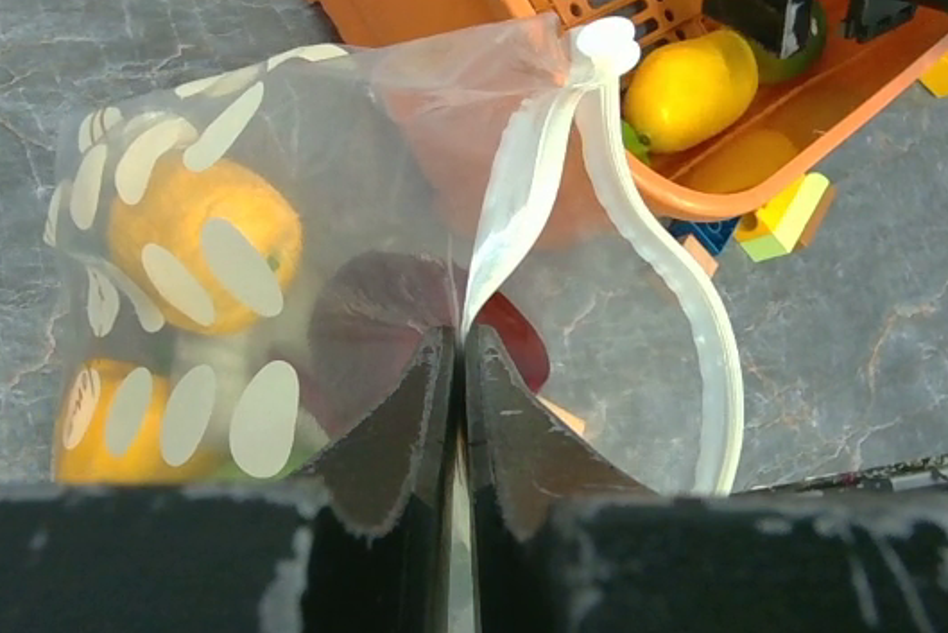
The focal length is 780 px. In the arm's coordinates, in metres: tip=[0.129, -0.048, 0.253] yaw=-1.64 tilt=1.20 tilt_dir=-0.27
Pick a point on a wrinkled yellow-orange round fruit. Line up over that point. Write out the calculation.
Wrinkled yellow-orange round fruit: pixel (206, 244)
Going straight down, the gripper lands at: (216, 415)
Offset right in the image ≈ -0.037 m
Offset up in the image ≈ 0.034 m
Image right, in the arm's axes = (cos(yaw), sin(yaw)) = (cos(-1.64), sin(-1.64)) = (-0.069, -0.998)
Image up, in the arm's axes = (-sin(yaw), cos(yaw)) = (0.998, -0.069)
Move = offset right × image right + offset up × image up = -0.037 × (-0.069, -0.998) + 0.034 × (0.998, -0.069) = (0.036, 0.035) m
Goal = tip + move = (0.129, -0.048) + (0.036, 0.035) = (0.165, -0.013) m
Length of the move = √(0.036² + 0.035²) = 0.050 m
Already lined up (within 0.02 m)? 0.050 ≥ 0.02, so no
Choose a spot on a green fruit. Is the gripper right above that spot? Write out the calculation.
Green fruit: pixel (776, 67)
Going straight down, the gripper lands at: (216, 415)
Offset right in the image ≈ 0.294 m
Offset up in the image ≈ 0.208 m
Image right, in the arm's axes = (cos(yaw), sin(yaw)) = (cos(-1.64), sin(-1.64)) = (-0.069, -0.998)
Image up, in the arm's axes = (-sin(yaw), cos(yaw)) = (0.998, -0.069)
Move = offset right × image right + offset up × image up = 0.294 × (-0.069, -0.998) + 0.208 × (0.998, -0.069) = (0.187, -0.308) m
Goal = tip + move = (0.129, -0.048) + (0.187, -0.308) = (0.316, -0.356) m
Length of the move = √(0.187² + (-0.308)²) = 0.360 m
Lined up (within 0.02 m)? 0.360 ≥ 0.02, so no
